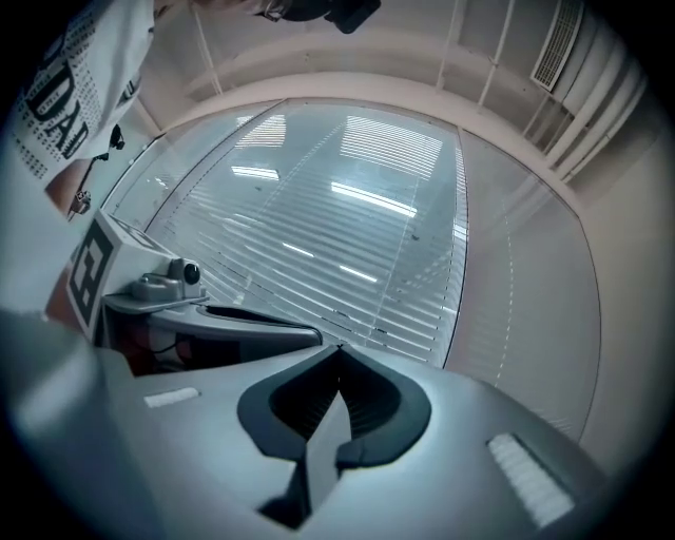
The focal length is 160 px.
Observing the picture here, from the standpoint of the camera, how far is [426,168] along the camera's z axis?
1.505 ft

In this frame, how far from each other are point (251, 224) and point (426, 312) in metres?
0.487

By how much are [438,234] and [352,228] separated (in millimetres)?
221

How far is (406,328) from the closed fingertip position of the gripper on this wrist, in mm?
244

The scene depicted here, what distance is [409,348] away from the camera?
277mm

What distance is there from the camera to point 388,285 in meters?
0.326

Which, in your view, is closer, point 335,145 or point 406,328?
point 406,328

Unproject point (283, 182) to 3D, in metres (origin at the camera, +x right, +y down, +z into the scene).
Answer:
(-0.174, -0.269, 0.452)

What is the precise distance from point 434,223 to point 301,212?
13.98 inches

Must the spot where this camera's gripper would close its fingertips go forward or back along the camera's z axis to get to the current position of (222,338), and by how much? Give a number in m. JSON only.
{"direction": "back", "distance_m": 0.030}

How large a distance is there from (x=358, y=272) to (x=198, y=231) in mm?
513

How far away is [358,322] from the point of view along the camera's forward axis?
0.302 meters

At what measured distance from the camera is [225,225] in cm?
41.0

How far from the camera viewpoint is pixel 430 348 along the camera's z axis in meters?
0.272

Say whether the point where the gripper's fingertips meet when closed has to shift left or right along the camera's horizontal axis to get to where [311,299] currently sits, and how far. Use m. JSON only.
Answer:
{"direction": "left", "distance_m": 0.049}

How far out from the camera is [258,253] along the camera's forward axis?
1.210 feet

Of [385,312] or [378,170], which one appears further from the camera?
[378,170]

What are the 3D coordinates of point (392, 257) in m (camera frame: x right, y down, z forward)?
(0.122, -0.024, 0.348)

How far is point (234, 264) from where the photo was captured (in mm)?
360

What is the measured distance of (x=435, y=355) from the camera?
26.4cm

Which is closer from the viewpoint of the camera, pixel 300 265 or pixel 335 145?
pixel 300 265

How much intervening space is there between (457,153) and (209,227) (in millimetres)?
956

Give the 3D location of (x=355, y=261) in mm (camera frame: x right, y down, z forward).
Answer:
(38, -16, 350)

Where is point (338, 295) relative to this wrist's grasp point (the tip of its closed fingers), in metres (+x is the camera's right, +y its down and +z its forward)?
(0.006, 0.004, 0.216)

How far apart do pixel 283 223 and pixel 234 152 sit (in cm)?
56.6
